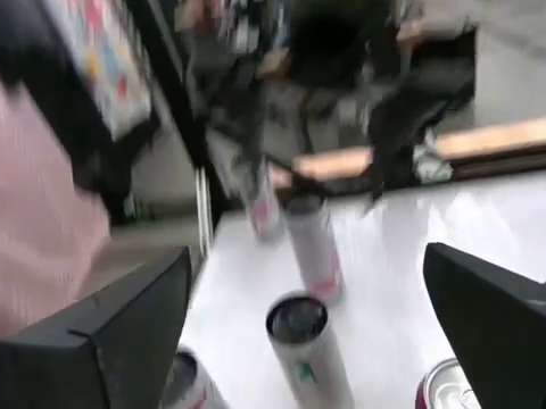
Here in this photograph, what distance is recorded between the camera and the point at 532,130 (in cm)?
73.1

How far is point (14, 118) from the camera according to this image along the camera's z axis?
203.6 centimetres

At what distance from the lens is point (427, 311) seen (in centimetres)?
46.8

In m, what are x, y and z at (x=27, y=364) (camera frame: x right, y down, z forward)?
(-0.028, 0.018, 0.042)

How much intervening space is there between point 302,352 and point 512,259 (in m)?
0.361

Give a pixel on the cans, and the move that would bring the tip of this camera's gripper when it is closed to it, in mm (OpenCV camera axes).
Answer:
(300, 330), offset (13, 85, 198)

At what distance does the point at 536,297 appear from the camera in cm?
7.9

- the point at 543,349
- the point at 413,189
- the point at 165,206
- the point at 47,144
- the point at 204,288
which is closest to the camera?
the point at 543,349

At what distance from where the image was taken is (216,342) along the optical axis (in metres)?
0.517

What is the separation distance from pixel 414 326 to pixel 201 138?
1.559 feet

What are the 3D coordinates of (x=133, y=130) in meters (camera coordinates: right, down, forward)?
(-1.282, -0.686, 3.413)

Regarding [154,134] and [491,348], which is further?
[154,134]

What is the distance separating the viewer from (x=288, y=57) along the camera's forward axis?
0.254m

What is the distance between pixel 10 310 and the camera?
5.745 feet

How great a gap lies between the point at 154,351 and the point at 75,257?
2.442 meters

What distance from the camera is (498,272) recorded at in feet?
0.300

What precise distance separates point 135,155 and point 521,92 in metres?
3.118

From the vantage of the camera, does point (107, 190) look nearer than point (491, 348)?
No
